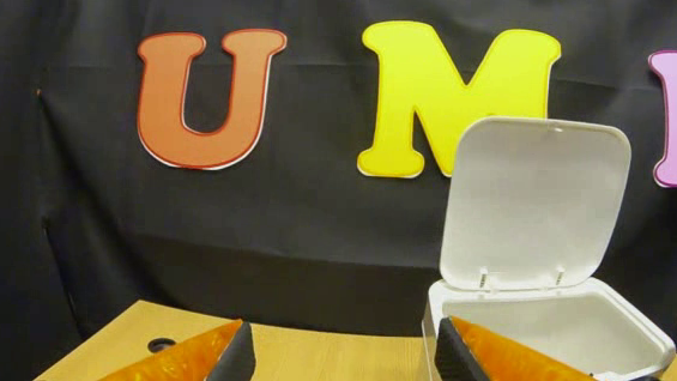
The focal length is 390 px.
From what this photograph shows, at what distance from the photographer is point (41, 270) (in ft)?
1.90

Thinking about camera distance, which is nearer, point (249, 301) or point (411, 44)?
point (411, 44)

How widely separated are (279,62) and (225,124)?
147 mm

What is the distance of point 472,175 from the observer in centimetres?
30.8

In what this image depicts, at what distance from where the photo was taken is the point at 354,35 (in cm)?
57.7

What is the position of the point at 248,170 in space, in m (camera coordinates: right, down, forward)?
(-0.148, -0.035, 0.610)

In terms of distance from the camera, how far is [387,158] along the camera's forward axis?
1.953ft

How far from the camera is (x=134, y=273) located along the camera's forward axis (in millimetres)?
675

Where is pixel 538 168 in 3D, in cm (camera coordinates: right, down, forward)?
(17.3, -1.9, 29.5)

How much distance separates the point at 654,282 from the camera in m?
0.55

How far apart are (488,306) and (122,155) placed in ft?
2.08

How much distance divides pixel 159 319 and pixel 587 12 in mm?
1009

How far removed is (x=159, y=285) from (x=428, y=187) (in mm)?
551

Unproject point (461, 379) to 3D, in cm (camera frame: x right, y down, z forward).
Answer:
(4.0, 7.3, 10.9)

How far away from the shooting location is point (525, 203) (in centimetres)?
31.0

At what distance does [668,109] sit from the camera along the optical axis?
473mm

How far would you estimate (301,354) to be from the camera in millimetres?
566

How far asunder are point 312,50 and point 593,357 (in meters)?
0.62

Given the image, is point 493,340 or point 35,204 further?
point 35,204

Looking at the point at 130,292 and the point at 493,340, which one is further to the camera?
the point at 130,292

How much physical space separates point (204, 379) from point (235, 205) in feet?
1.76
